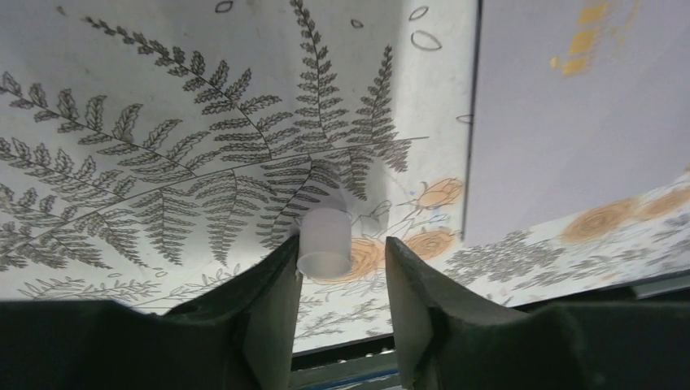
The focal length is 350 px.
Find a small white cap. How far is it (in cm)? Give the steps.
Location: (324, 263)
Endpoints: (324, 208), (324, 279)
Apparent size = 279 - 208 = 71 px
Actual size: about 2.7 cm
Distance = focal length * actual size / apparent size = 350 * 2.7 / 71 = 13.3 cm
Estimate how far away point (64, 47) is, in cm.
7.6
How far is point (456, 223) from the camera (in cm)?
16.5
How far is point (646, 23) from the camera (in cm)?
10.2
